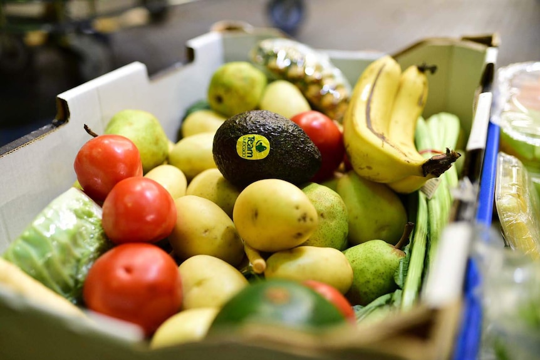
- depth of the bunch of bananas at (391, 128): 773 mm.
- the plastic-wrapped produce at (306, 74) to the bunch of bananas at (391, 128) dist: 184 mm.
- farther from viewpoint the potato at (311, 266) vs the plastic-wrapped produce at (306, 74): The plastic-wrapped produce.
- the red tomato at (134, 285) camera range: 531 mm.
- closer to viewer the yellow banana at (408, 121) vs the dark green avocado at (277, 308): The dark green avocado.
- viewer distance to the spot at (264, 91): 904 mm.
